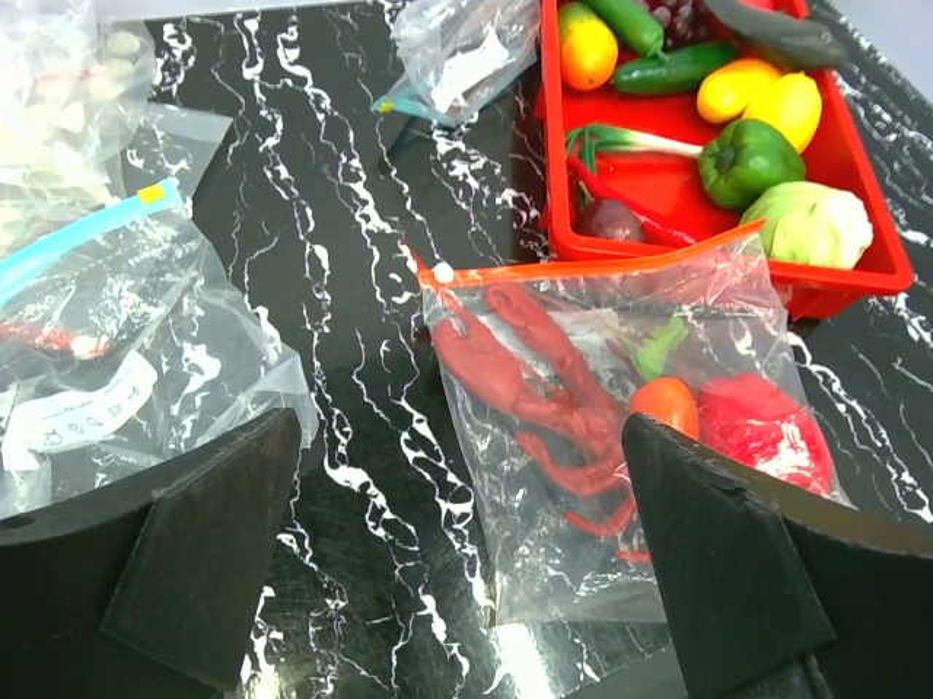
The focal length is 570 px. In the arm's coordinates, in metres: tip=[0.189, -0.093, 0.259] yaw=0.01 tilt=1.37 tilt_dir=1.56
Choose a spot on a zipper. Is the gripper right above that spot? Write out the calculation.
Zipper: pixel (31, 261)
Spot straight below the gripper: (416, 568)
Error right in the picture ≈ -0.241 m
Error up in the picture ≈ 0.152 m
Picture right, in the arm's axes = (cos(yaw), sin(yaw)) = (cos(0.01), sin(0.01)) = (1.000, 0.010)
Picture up, in the arm's axes = (-sin(yaw), cos(yaw)) = (-0.010, 1.000)
Move = error right * picture right + error up * picture up = -0.241 * (1.000, 0.010) + 0.152 * (-0.010, 1.000) = (-0.243, 0.150) m
New position = tip + move = (0.189, -0.093) + (-0.243, 0.150) = (-0.054, 0.057) m
Length of the move = sqrt((-0.243)^2 + 0.150^2) = 0.286 m
Lined up (within 0.02 m)? 0.286 >= 0.02, so no
